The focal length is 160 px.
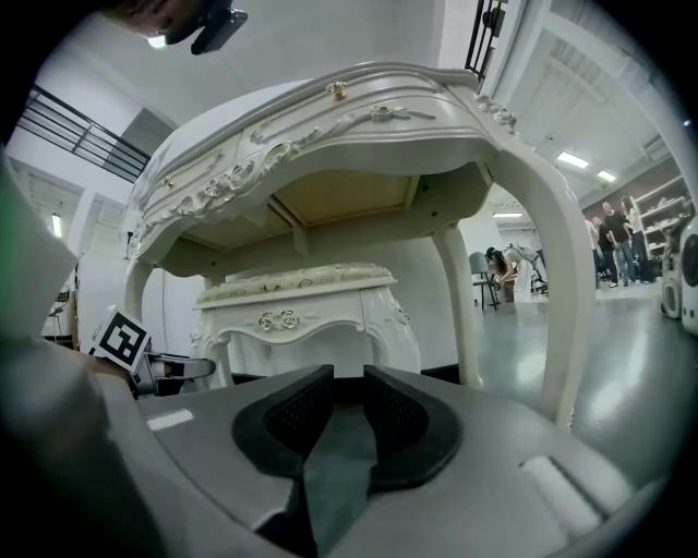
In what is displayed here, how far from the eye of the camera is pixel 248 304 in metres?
0.233

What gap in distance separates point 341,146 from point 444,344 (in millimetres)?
602

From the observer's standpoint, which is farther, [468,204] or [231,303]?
[468,204]

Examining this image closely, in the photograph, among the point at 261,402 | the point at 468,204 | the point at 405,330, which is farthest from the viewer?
the point at 468,204

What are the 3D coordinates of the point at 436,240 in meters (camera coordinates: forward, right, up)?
(0.470, 0.265, 0.130)

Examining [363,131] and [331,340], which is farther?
[331,340]

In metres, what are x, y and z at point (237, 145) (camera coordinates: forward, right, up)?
(0.219, -0.214, 0.257)

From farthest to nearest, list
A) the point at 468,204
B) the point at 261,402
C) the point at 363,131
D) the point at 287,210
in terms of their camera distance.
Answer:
the point at 287,210
the point at 468,204
the point at 363,131
the point at 261,402

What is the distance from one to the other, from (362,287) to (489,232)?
4464 mm

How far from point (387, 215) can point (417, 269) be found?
0.681 feet

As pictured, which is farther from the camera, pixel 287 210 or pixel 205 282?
pixel 205 282

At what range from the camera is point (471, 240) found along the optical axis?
10.311 ft

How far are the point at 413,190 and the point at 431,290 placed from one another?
1.060ft

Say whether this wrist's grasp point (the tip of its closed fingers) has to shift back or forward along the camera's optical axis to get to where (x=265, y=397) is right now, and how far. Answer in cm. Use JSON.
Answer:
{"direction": "back", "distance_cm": 5.0}

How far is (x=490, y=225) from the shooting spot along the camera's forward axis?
10.234ft

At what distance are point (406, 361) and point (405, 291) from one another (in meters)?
0.358

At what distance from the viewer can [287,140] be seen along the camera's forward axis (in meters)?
0.180

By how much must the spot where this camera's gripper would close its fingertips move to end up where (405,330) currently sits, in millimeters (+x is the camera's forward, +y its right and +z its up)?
(108, 81, -13)

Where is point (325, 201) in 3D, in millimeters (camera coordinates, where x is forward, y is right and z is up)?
(388, -64, 205)

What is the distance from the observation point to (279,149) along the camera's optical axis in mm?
178

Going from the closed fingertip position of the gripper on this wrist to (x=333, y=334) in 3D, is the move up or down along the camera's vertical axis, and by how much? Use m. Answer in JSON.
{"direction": "down", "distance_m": 0.129}

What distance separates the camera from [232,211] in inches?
8.16

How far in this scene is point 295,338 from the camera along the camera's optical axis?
0.728 feet

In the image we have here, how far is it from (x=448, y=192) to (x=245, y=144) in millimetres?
470

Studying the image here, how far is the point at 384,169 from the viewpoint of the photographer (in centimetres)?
17.9

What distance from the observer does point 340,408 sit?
0.498 m

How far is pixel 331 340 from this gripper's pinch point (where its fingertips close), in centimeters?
48.3
